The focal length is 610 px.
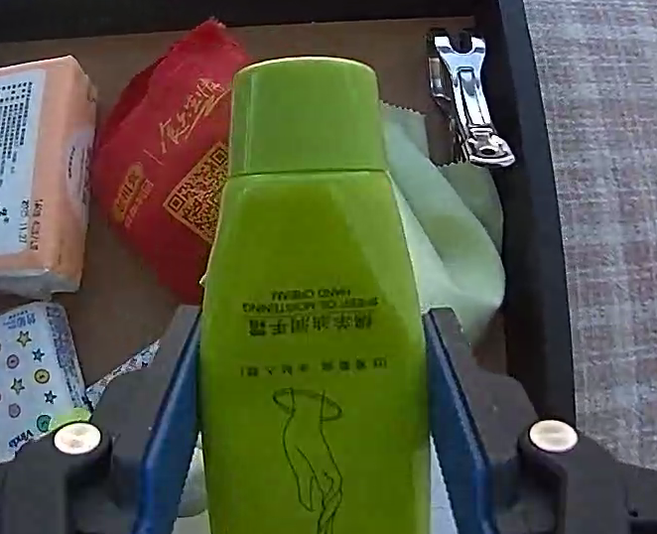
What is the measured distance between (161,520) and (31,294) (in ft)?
0.687

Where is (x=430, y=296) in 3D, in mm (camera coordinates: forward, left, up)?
(224, -37, -11)

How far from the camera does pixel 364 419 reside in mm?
107

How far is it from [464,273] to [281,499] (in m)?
0.152

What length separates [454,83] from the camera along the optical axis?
0.265 metres

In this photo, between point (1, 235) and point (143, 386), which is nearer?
point (143, 386)

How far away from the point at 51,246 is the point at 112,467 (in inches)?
7.46

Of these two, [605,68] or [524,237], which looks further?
[605,68]

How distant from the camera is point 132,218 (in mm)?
260

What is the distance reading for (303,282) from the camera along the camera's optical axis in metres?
0.104

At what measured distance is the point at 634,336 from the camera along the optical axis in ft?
0.875

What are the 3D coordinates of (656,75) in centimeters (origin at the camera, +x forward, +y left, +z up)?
(30.0, -18.8, 10.1)

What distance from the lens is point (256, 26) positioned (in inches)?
12.57

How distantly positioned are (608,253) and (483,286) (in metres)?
0.084

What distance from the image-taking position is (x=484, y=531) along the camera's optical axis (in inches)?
2.88

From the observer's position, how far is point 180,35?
1.056ft

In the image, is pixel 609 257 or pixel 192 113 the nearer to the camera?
pixel 192 113
